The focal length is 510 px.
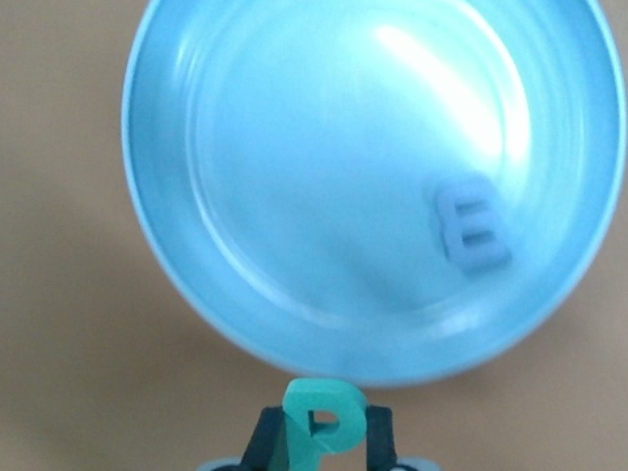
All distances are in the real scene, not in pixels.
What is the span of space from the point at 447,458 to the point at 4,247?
0.247 meters

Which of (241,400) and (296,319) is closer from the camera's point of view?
(296,319)

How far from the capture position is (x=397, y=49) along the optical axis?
201mm

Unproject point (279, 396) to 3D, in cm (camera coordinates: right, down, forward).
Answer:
(-1.7, 8.2, 25.7)

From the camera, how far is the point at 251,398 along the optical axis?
260mm

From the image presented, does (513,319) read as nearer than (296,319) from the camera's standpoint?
Yes

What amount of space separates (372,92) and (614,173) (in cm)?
9.8

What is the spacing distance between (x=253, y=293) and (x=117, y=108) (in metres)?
0.105

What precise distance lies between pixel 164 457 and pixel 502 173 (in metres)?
0.229

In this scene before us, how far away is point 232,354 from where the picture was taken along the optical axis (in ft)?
0.842

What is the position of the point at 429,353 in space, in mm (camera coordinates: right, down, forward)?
(50, 51, 215)

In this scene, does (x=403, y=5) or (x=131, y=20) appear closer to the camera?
(x=403, y=5)

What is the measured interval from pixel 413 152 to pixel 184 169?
99 millimetres

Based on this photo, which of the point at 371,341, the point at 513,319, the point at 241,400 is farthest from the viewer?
the point at 241,400

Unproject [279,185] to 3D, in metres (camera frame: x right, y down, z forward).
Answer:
(-0.014, -0.022, 0.224)

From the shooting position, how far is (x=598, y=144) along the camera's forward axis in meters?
0.183

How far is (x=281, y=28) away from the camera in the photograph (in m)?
0.206

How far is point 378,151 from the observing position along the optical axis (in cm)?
21.2

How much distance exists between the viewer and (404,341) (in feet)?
0.724

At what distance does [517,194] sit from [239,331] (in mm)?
133

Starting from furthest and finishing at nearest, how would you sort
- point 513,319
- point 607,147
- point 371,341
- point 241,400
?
1. point 241,400
2. point 371,341
3. point 513,319
4. point 607,147

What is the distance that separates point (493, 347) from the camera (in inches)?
7.95

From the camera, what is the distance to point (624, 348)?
216 millimetres
